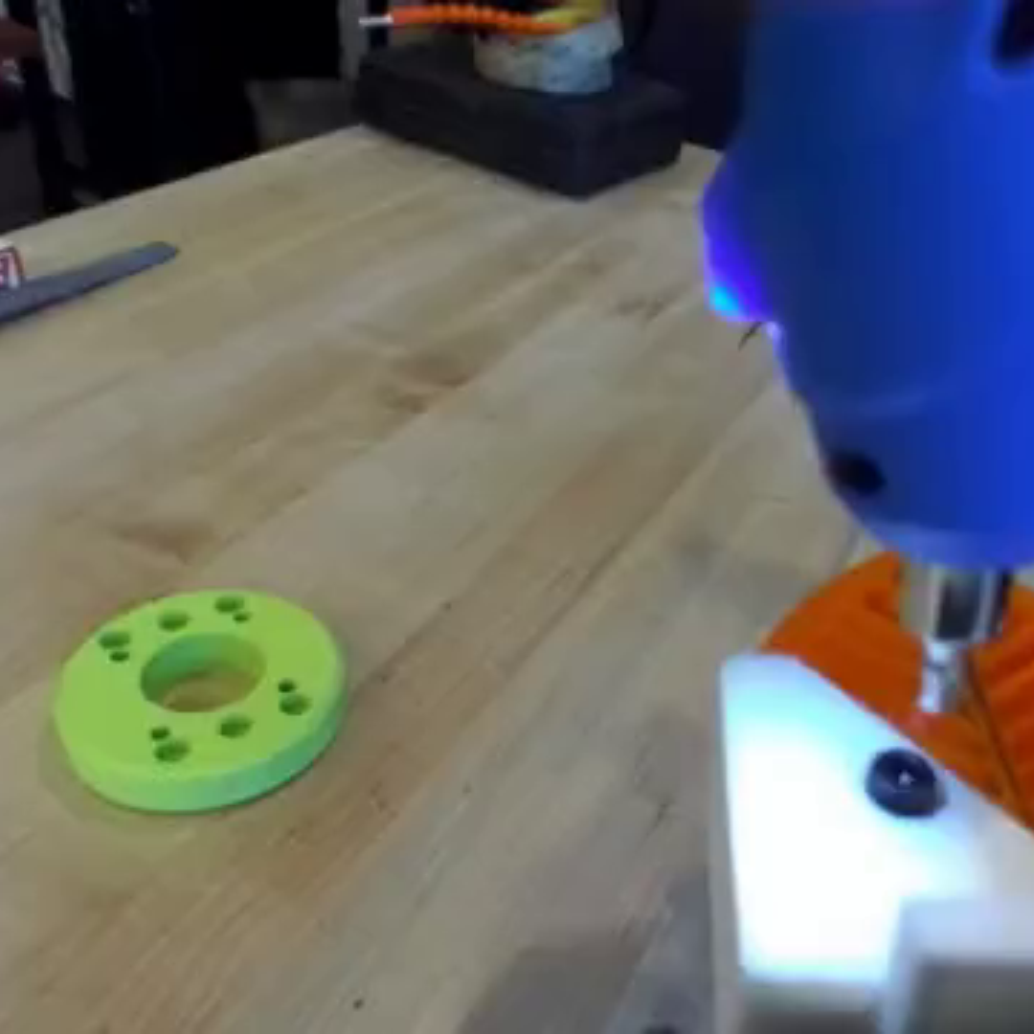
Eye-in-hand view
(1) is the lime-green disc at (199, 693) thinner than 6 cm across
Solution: nope
